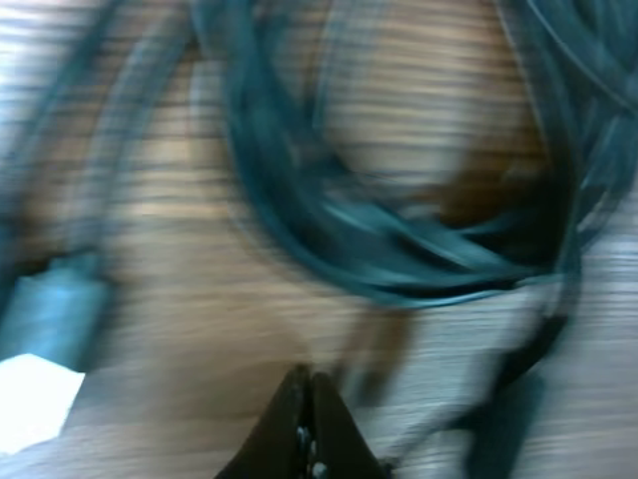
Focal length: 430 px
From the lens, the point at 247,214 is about 9.0 cm away.
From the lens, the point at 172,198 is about 8.6 cm away.
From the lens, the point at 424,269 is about 10.3 cm away.
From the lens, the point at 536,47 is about 9.9 cm away.
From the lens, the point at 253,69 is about 8.5 cm away.
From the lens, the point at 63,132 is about 7.9 cm away.
